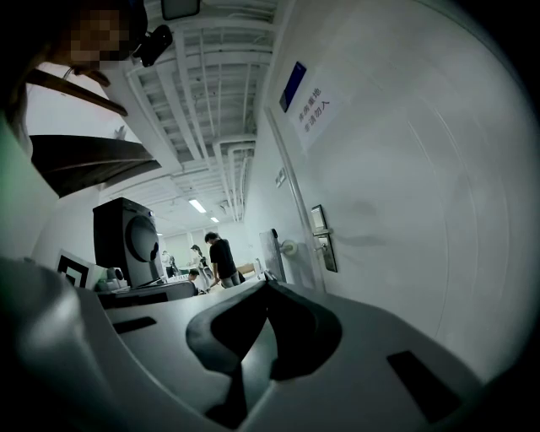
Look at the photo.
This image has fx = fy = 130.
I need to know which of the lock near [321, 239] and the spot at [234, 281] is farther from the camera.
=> The spot at [234, 281].
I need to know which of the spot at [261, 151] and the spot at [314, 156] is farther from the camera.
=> The spot at [261, 151].
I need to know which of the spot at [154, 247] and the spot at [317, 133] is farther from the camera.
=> The spot at [154, 247].
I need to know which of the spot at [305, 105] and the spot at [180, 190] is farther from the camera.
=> The spot at [180, 190].
